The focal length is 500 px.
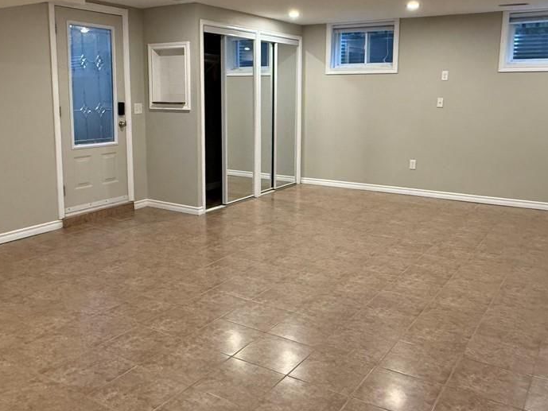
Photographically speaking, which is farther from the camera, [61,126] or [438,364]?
[61,126]

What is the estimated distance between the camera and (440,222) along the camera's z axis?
5.35 m

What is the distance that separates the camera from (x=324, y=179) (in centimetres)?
730

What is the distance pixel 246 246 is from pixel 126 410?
2.36 metres

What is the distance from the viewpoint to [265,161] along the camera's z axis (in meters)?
6.73

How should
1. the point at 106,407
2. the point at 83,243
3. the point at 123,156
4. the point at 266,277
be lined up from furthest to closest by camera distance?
the point at 123,156 > the point at 83,243 > the point at 266,277 > the point at 106,407

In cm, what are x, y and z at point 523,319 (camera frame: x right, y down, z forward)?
(154, 70, 319)

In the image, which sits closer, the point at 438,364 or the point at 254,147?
the point at 438,364

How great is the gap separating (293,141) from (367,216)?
2.06 m

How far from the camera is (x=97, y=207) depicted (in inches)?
209

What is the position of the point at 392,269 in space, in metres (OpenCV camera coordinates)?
(0.93, 0.50, 3.99)

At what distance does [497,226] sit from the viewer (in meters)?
5.24

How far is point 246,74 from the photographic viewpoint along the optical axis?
606 centimetres

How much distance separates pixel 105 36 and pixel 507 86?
4607mm

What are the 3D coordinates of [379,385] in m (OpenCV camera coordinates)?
(0.50, 0.86, 2.46)

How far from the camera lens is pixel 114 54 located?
521 centimetres

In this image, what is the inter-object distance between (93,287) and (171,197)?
2275 millimetres

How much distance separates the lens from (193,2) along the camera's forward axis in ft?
16.5

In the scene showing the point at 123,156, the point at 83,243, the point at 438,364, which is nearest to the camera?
the point at 438,364

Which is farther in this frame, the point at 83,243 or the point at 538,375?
the point at 83,243

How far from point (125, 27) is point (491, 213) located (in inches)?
181

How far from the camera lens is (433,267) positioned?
13.3 ft

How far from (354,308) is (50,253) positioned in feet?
8.52
